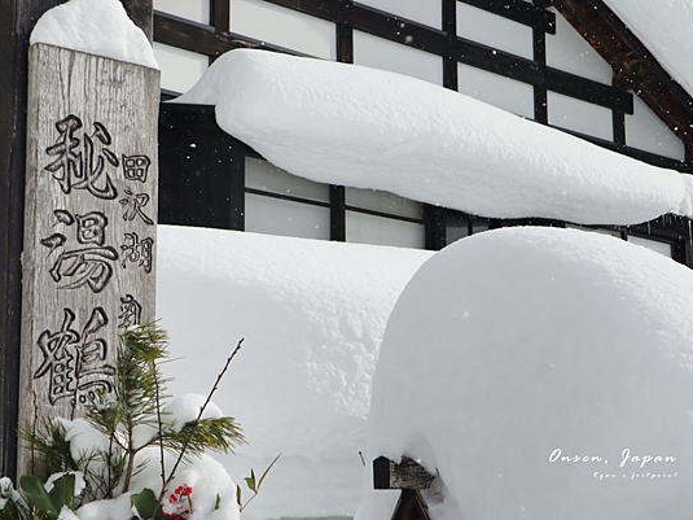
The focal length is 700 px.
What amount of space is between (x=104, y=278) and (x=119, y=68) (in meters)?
0.74

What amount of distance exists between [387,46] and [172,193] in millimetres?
3038

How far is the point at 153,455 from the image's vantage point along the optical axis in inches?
81.4

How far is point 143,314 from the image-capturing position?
8.10 feet

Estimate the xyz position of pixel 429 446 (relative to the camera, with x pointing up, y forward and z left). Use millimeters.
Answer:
(-549, 2050, -244)

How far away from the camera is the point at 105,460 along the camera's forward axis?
2005mm

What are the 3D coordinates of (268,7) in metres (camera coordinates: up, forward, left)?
(2.43, 6.70, 0.75)

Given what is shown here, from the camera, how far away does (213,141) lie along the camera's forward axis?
19.7ft

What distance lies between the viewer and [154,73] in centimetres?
254

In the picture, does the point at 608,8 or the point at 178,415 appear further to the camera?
the point at 608,8

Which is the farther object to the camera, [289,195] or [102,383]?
[289,195]

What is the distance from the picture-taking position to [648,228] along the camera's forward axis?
956 cm

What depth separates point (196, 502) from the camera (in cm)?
191

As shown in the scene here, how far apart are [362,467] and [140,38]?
317cm

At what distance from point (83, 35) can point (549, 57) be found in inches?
305

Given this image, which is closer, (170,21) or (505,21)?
(170,21)

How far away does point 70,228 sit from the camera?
2.33 metres

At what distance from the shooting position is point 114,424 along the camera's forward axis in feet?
6.36

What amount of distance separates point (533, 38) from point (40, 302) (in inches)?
317

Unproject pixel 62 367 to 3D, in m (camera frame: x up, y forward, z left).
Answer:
(-0.35, 2.27, 0.93)

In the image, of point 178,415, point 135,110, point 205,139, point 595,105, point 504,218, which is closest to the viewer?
point 178,415

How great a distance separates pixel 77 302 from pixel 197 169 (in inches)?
150

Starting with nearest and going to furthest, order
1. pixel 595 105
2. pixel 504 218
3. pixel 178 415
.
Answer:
pixel 178 415 → pixel 504 218 → pixel 595 105
